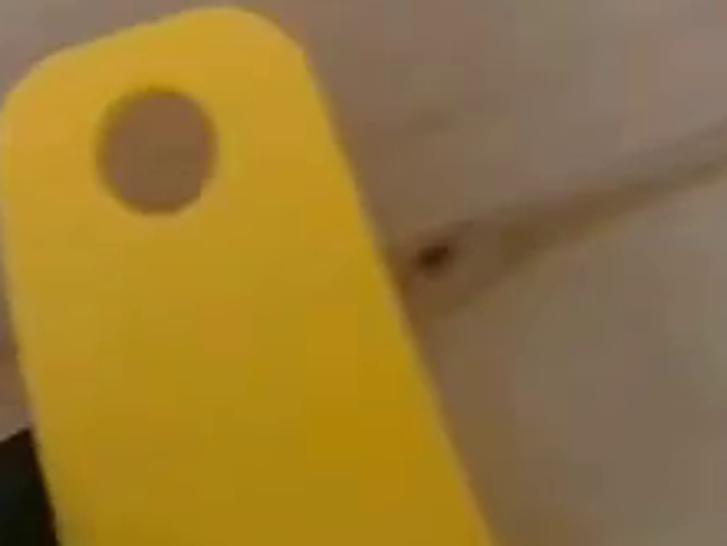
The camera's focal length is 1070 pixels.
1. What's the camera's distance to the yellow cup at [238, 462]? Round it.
3 in
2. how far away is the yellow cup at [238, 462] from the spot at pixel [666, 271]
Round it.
2 in
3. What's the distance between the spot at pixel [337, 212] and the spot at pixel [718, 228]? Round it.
2 in
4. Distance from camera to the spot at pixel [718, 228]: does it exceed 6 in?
no
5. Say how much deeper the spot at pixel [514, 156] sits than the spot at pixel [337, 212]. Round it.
1 in
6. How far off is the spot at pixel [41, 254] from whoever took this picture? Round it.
3 in
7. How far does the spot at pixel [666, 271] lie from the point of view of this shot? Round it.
5 in
